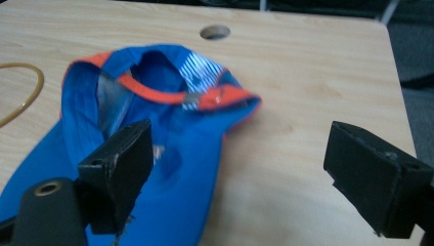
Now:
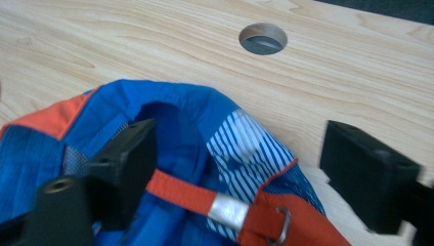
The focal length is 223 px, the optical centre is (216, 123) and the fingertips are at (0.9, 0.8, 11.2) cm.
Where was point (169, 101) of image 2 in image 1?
[158, 49]
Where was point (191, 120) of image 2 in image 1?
[171, 60]
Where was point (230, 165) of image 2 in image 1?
[194, 81]
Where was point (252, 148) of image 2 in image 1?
[203, 67]
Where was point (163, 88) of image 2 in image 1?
[153, 47]
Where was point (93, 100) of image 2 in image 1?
[115, 54]
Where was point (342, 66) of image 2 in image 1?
[263, 39]
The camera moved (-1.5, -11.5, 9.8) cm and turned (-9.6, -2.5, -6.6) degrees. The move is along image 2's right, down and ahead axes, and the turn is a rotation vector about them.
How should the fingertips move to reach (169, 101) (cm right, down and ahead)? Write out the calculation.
In image 1: (158, 49)
Lens distortion: small
With the camera's turn undone = (158, 49) rotated by (9.6, 2.5, 6.6) degrees = (176, -1)
Parallax in y = -1 − 101 = -102 px
Pixels from centre = -1 − 123 = -124 px
Depth = (focal length × move down − pixels from centre × move ahead) ÷ parallax = (223 × (-11.5) − (-124) × 9.8) ÷ (-102) = (-2564.5 − (-1215.2)) ÷ (-102) = -1349.3 ÷ (-102) = 13.2 cm
Right of the camera = (x − centre x) × depth ÷ focal length = (169 − 216) × 13.2 ÷ 223 = -2.8 cm
Down from the camera = (y − centre y) × depth ÷ focal length = (101 − 123) × 13.2 ÷ 223 = -1.3 cm
From the fingertips = (right, down, depth) − fingertips = (-2.8, -1.3, 13.2) − (0.9, 0.8, 11.2) = (-3.7, -2.1, 2.0) cm
Between the fingers? no
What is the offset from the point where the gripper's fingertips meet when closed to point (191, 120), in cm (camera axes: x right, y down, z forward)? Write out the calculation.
In image 1: (171, 60)
Lens distortion: small
With the camera's turn undone = (171, 60) rotated by (9.6, 2.5, 6.6) degrees = (189, 13)
Parallax in y = 13 − 120 = -107 px
Pixels from centre = 13 − 123 = -110 px
Depth = (focal length × move down − pixels from centre × move ahead) ÷ parallax = (223 × (-11.5) − (-110) × 9.8) ÷ (-107) = (-2564.5 − (-1078)) ÷ (-107) = -1486.5 ÷ (-107) = 13.9 cm
Right of the camera = (x − centre x) × depth ÷ focal length = (191 − 216) × 13.9 ÷ 223 = -1.6 cm
Down from the camera = (y − centre y) × depth ÷ focal length = (120 − 123) × 13.9 ÷ 223 = -0.2 cm
From the fingertips = (right, down, depth) − fingertips = (-1.6, -0.2, 13.9) − (0.9, 0.8, 11.2) = (-2.5, -1.0, 2.7) cm
Between the fingers? no
